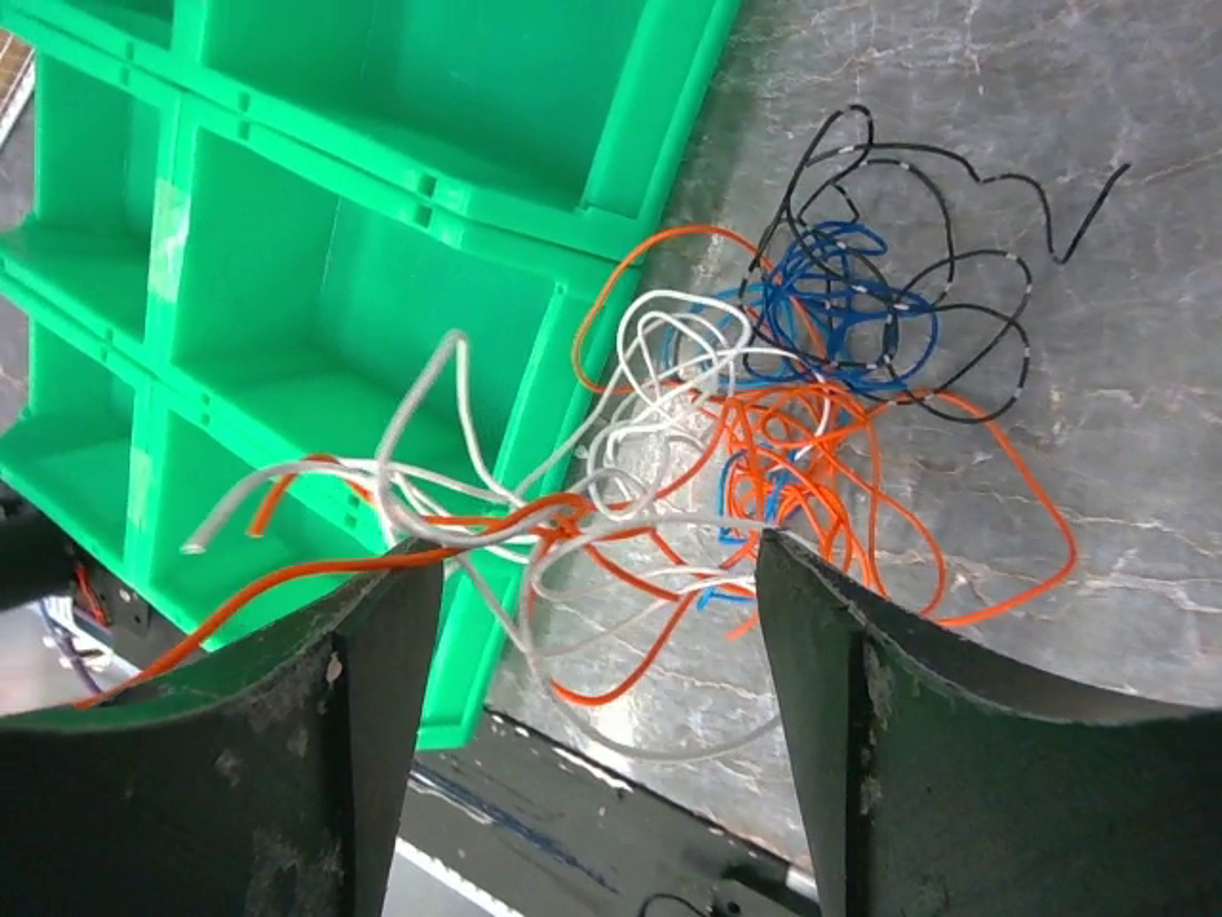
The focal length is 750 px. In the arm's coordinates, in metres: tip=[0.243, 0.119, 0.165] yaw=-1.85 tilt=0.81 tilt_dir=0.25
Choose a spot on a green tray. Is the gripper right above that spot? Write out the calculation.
Green tray: pixel (325, 289)
Where the gripper would land: (784, 436)
Offset right in the image ≈ -0.233 m
Offset up in the image ≈ 0.057 m
Image right, in the arm's axes = (cos(yaw), sin(yaw)) = (cos(-1.85), sin(-1.85)) = (-0.276, -0.961)
Image up, in the arm's axes = (-sin(yaw), cos(yaw)) = (0.961, -0.276)
Move = offset right × image right + offset up × image up = -0.233 × (-0.276, -0.961) + 0.057 × (0.961, -0.276) = (0.119, 0.208) m
New position = tip + move = (0.243, 0.119) + (0.119, 0.208) = (0.362, 0.327) m
Distance to move = √(0.119² + 0.208²) = 0.240 m
Lined up (within 0.02 m)? 0.240 ≥ 0.02, so no
